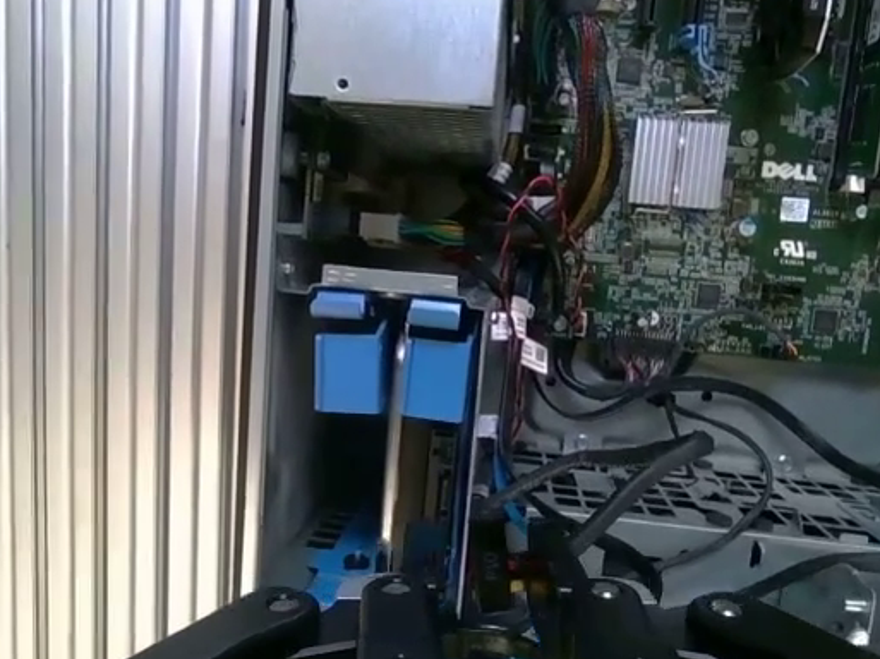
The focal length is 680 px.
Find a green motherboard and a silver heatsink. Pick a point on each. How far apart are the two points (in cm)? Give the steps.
Green motherboard: pixel (863, 275), depth ≈ 33.3 cm
Silver heatsink: pixel (680, 151), depth ≈ 32.6 cm
Offset across the image ≈ 11.1 cm
Depth offset = 33.3 - 32.6 = 0.7 cm
Total distance = √(offset across the image² + depth offset²) = √(11.1² + 0.7²) = 11.1 cm
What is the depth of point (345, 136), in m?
0.245
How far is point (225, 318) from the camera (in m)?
0.390
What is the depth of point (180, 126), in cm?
37.9
